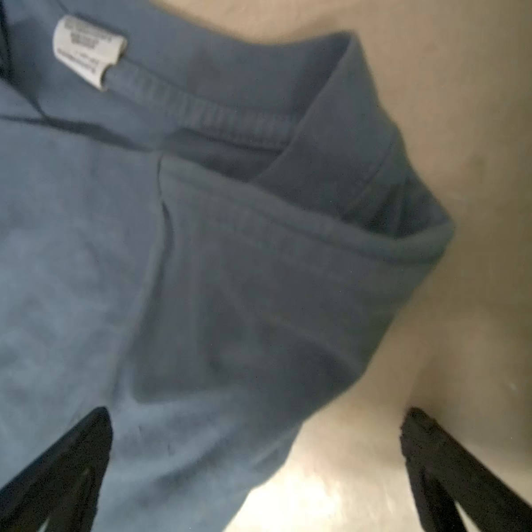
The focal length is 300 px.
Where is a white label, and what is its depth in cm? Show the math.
Pixel: (88, 56)
Endpoints: (72, 70), (96, 26)
Span in pixels = √((96 − 72)² + (70 − 26)²) = 50 px
Actual span ≈ 1.7 cm
Distance from the camera = focal length × actual span / span in pixels = 300 × 1.7 / 50 = 10.2 cm
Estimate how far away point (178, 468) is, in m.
0.115
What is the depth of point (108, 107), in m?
0.112
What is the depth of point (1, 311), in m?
0.126
